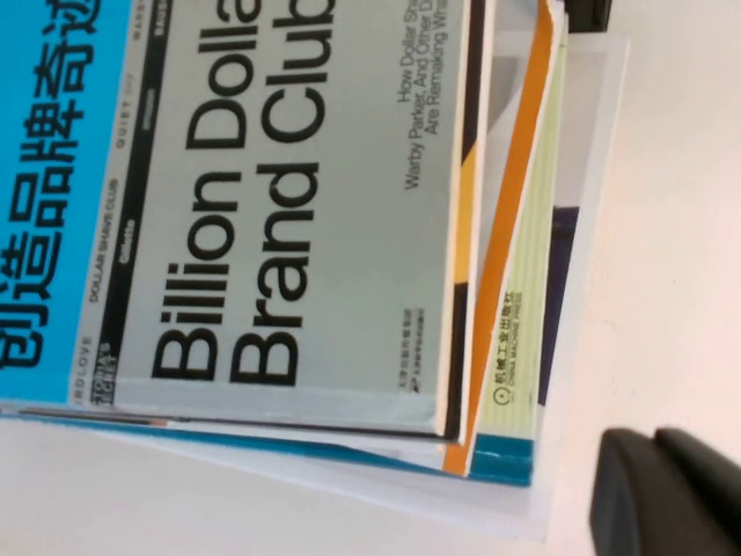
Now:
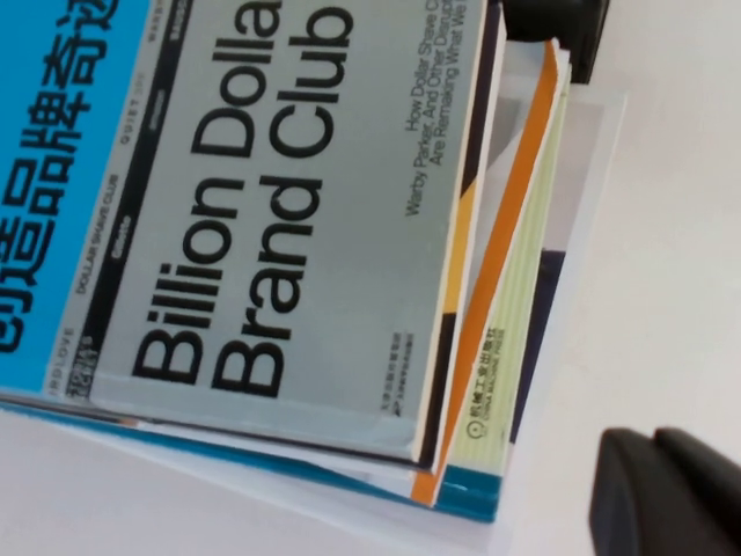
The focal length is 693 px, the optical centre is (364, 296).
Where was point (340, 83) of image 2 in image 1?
[328, 61]
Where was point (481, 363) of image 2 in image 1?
[501, 329]
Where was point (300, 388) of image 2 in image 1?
[317, 374]
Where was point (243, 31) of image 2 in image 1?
[226, 19]
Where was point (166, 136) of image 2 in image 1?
[160, 134]
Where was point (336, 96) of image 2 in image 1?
[324, 75]
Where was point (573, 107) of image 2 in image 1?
[575, 57]
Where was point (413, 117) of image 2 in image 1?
[405, 88]
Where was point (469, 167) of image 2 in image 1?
[467, 133]
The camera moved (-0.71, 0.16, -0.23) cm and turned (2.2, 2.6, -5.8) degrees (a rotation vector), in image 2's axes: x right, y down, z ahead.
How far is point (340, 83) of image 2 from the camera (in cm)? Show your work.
In image 1: (328, 61)
Lens distortion: small
Corrected for the turn = (328, 61) rotated by (-2.2, -2.6, 5.8) degrees = (319, 86)
Disparity in x = 319 - 340 = -21 px
Pixels from centre = 319 - 364 = -45 px
Depth = (focal length * move right - pixels from centre * move ahead) / disparity = (693 * (-0.71) - (-45) * (-0.23)) / (-21) = (-492.03 - 10.35) / (-21) = -502.38 / (-21) = 23.9 cm
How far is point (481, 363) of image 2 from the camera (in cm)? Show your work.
In image 1: (501, 329)
Lens distortion: small
Corrected for the turn = (501, 329) rotated by (-2.2, -2.6, 5.8) degrees = (464, 367)
Disparity in x = 464 - 481 = -17 px
Pixels from centre = 464 - 364 = 100 px
Depth = (focal length * move right - pixels from centre * move ahead) / disparity = (693 * (-0.71) - 100 * (-0.23)) / (-17) = (-492.03 - (-23)) / (-17) = -469.03 / (-17) = 27.6 cm
